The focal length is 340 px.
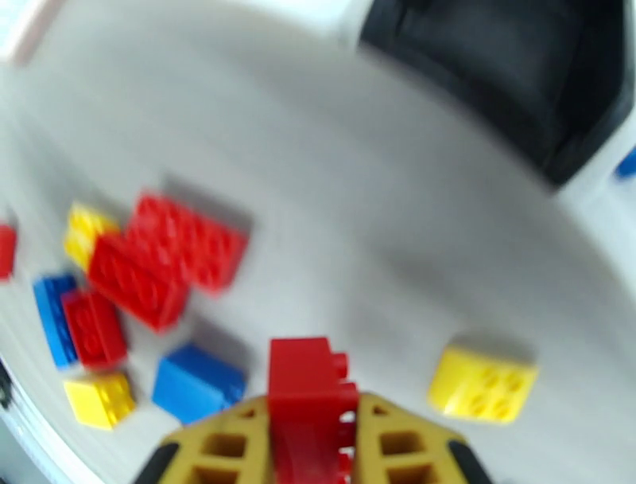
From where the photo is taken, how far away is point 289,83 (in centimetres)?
16.7

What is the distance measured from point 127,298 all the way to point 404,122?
0.177m

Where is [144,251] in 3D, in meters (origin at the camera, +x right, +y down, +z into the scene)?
(-0.090, 0.004, 0.160)

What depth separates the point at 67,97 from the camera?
19.1cm

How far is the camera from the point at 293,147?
0.168 metres

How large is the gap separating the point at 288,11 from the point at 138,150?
0.122 metres

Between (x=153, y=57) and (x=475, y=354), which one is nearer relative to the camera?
(x=475, y=354)

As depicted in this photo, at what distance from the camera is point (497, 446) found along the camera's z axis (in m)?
0.153

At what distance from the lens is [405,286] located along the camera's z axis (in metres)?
0.161

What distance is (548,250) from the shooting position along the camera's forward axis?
150 mm

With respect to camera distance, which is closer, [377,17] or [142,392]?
[377,17]

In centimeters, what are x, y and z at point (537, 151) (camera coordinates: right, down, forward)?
(10.1, -4.2, 11.9)

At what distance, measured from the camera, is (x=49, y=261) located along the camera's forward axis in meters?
0.193

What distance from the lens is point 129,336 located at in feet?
0.599

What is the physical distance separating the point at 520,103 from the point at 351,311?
0.129 metres

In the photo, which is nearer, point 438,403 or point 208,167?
point 438,403

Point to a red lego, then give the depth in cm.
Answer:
(308, 382), 7.9 cm

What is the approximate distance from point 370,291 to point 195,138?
0.419ft
